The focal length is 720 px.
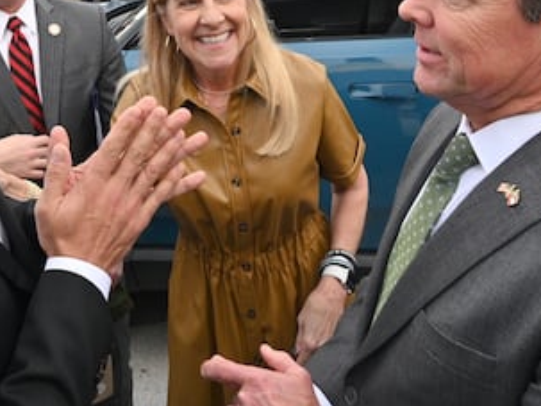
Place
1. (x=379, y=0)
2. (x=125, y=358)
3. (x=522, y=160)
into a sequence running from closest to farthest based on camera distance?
(x=522, y=160) < (x=125, y=358) < (x=379, y=0)

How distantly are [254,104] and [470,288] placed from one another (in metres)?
1.12

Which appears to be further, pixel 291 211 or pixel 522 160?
pixel 291 211

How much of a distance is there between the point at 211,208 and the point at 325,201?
1.39 m

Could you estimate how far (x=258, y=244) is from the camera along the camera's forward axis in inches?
87.5

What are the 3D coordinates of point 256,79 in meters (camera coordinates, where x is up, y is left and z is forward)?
(0.37, 0.04, 2.18)

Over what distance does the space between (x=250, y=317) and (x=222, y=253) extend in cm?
21

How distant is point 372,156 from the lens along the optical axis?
3.36 m

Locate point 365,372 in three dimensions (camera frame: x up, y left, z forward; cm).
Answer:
(-31, -17, 141)

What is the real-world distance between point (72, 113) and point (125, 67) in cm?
59

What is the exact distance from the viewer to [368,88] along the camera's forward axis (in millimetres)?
3280

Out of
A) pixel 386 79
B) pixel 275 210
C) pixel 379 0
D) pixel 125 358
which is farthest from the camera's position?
pixel 379 0

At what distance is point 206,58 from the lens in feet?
7.18

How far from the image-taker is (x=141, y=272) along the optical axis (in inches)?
135

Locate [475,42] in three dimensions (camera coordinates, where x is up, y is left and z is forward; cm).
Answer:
(27, -35, 125)

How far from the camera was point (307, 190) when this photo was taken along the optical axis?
88.1 inches

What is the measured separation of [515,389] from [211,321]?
1.23m

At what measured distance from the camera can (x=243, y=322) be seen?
2263 millimetres

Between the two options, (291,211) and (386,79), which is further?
(386,79)

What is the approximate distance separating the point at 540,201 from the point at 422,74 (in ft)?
1.09

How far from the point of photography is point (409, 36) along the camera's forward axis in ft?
10.9

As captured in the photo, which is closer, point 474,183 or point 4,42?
point 474,183

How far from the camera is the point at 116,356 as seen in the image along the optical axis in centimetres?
256
